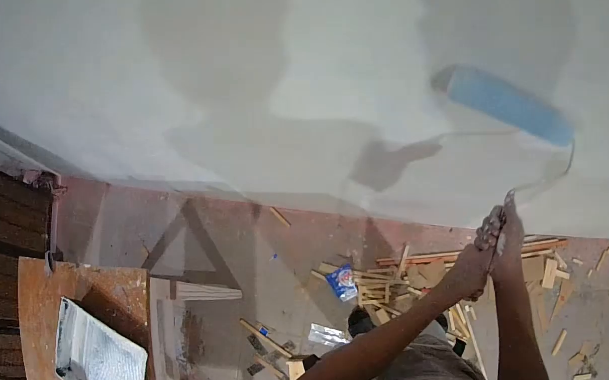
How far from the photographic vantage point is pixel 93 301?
0.71 metres

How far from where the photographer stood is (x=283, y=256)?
4.940 ft

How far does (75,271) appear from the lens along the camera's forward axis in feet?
2.50

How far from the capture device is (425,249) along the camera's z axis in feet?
4.62

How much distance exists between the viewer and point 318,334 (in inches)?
53.66

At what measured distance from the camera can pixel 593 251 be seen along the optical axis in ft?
4.00

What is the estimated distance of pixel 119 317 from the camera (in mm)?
675

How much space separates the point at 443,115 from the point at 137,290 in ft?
2.77

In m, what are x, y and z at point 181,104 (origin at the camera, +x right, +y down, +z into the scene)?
(-0.310, -0.210, 0.707)

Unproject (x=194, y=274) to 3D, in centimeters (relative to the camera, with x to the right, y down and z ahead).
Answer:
(-61.7, 46.0, 158.5)

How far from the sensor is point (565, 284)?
3.933ft

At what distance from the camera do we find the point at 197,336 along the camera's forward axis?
142.1cm

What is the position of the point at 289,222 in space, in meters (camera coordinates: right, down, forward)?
(-0.074, 0.162, 1.533)
